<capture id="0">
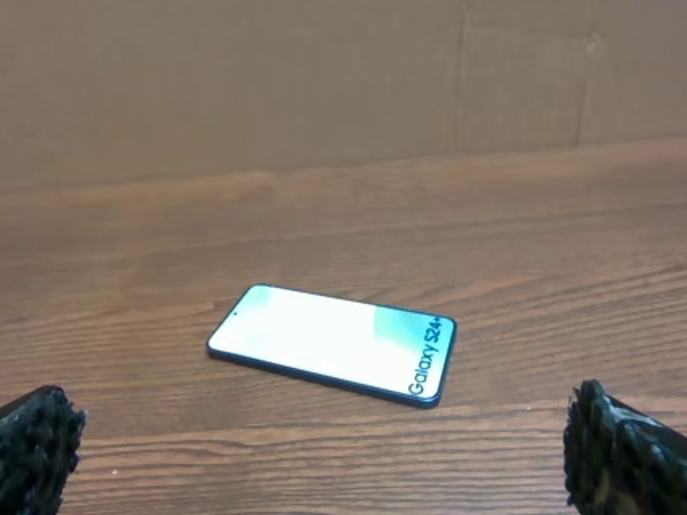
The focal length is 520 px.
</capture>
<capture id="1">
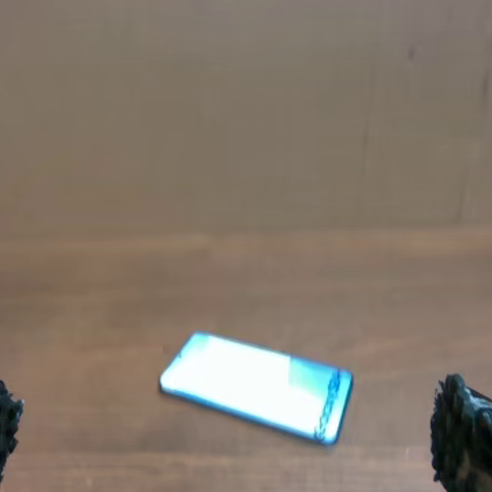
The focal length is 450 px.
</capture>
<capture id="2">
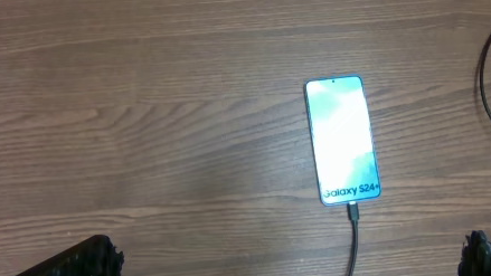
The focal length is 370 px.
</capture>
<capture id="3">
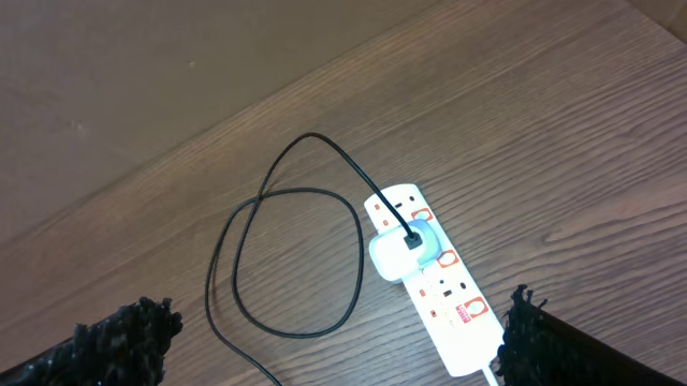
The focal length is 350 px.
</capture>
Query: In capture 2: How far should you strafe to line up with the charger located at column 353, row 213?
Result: 3 in to the right
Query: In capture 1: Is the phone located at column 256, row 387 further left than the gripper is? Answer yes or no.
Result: no
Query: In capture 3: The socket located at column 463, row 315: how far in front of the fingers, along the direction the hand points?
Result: around 7 in
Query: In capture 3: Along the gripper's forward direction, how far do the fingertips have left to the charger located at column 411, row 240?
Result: around 9 in
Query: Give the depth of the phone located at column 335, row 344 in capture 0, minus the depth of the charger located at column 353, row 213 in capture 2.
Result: -4 in
